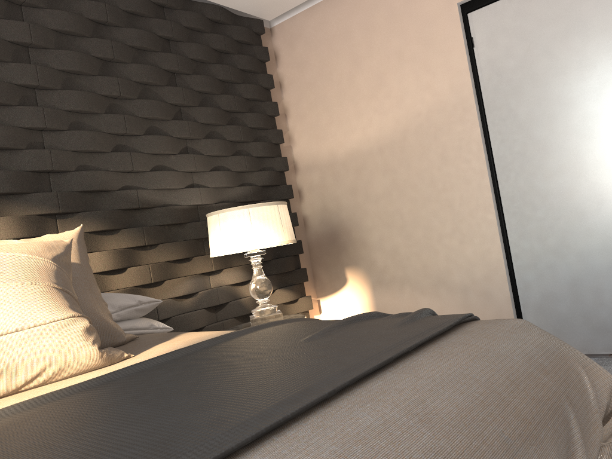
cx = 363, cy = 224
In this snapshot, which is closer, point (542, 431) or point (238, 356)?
point (542, 431)

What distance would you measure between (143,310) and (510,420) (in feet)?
5.74

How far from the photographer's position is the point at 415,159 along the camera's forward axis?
10.9ft

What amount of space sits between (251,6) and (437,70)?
137 cm

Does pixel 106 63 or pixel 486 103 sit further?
pixel 486 103

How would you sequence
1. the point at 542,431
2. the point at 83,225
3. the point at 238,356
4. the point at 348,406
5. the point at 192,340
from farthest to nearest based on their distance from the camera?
the point at 83,225 > the point at 192,340 > the point at 238,356 > the point at 542,431 > the point at 348,406

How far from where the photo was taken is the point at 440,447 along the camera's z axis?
761mm

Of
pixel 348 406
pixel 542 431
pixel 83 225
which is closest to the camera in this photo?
pixel 348 406

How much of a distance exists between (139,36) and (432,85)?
1.70m

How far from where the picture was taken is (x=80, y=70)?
2597 millimetres

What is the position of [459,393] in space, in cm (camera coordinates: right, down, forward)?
(17, 30, 92)

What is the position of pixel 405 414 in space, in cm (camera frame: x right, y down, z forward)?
(6, 30, 82)

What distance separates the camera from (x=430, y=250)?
10.9 ft

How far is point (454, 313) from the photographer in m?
3.25

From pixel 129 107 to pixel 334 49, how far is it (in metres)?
1.44

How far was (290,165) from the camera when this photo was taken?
3.89m

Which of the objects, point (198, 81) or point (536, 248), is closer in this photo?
point (536, 248)

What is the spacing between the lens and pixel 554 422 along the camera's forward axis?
0.99 meters

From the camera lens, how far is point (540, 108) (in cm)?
290

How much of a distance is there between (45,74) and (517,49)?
2.42m

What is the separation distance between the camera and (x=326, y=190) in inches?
148

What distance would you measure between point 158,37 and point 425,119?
164 cm

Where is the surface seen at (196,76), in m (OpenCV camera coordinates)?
(-1.02, -0.90, 3.20)
